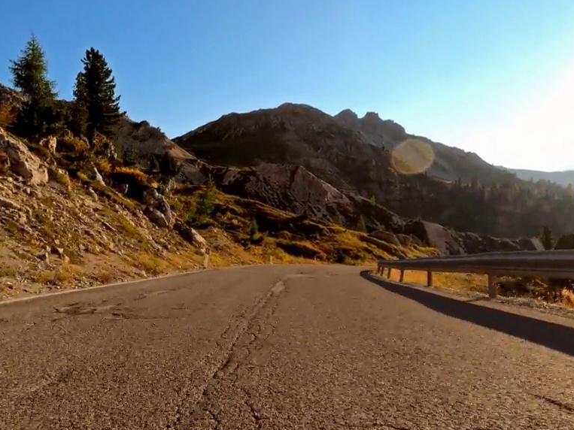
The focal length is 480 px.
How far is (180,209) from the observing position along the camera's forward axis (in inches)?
2416

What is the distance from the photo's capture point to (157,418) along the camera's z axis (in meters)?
2.77

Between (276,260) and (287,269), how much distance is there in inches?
1285

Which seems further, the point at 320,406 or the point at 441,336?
the point at 441,336

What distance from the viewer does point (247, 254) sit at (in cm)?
5611

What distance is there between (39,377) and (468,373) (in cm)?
340

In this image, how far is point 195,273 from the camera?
23.1 m

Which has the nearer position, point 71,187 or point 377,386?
point 377,386

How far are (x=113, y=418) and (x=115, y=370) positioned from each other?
119cm

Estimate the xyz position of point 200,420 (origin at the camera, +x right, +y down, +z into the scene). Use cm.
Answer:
(-50, 117, 274)

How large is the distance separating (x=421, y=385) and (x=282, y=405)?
1147 mm

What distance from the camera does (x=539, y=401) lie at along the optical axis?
3.25 m

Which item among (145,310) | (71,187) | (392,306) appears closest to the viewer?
(145,310)

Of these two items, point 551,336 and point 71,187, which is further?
point 71,187

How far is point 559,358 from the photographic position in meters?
4.75

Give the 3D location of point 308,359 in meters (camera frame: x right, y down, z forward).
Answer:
(0.18, 1.32, 4.42)

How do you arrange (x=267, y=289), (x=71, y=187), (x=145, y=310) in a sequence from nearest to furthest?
1. (x=145, y=310)
2. (x=267, y=289)
3. (x=71, y=187)

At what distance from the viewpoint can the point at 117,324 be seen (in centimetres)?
637

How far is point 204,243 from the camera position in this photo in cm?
4149

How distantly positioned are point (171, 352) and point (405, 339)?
263 cm

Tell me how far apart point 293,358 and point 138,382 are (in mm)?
1499

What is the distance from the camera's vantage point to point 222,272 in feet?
81.6

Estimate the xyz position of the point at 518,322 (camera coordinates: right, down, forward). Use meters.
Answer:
(3.56, 1.65, 7.63)
